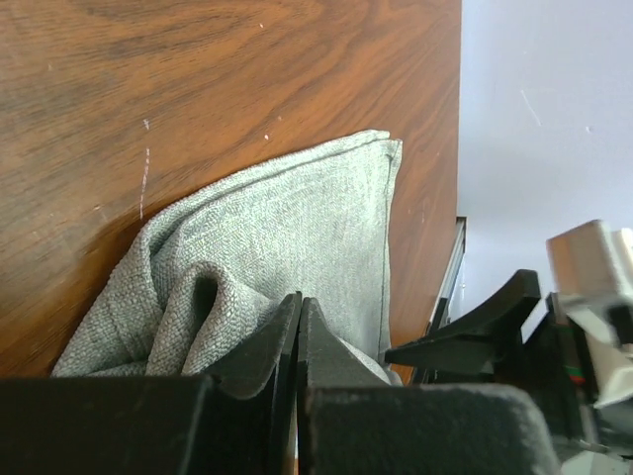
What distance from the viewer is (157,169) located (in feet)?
0.333

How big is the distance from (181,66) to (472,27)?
56.2 cm

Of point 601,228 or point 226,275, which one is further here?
point 601,228

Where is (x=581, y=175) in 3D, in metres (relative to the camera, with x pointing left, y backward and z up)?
(-0.392, -0.579, 0.099)

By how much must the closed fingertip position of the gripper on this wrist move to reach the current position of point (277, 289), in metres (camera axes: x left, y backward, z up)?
(0.010, -0.009, 0.005)

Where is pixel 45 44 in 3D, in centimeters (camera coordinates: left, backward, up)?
(5.4, -7.5, 3.9)

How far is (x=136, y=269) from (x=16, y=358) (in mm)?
29

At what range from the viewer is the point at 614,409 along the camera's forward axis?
0.190 m

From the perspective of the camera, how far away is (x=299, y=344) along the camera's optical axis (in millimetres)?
97

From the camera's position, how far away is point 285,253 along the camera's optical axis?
16.1 centimetres

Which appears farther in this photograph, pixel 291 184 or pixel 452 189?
pixel 452 189

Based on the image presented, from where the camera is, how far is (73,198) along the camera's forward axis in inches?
3.26

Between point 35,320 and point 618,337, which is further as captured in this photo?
point 618,337

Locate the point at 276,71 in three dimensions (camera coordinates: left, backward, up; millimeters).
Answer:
(17, -143, 63)

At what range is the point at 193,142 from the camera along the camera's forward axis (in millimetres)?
111

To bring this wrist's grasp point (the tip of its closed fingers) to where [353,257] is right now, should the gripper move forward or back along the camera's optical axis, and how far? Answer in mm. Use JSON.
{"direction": "forward", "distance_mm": 82}

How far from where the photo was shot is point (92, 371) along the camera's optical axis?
3.50 inches

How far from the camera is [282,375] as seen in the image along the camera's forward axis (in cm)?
7.9

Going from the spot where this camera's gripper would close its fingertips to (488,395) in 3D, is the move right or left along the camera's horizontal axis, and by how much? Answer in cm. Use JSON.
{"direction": "right", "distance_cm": 2.3}

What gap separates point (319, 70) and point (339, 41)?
2.7 cm

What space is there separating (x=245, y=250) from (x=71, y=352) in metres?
0.063

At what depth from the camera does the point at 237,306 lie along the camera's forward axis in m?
0.106

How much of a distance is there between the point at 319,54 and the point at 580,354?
18.9cm

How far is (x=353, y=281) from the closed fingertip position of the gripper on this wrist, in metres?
0.090

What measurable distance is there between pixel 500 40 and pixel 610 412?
0.512 m

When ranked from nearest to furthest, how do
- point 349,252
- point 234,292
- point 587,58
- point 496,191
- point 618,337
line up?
point 234,292
point 618,337
point 349,252
point 587,58
point 496,191

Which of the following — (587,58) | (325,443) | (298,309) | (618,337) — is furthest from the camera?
(587,58)
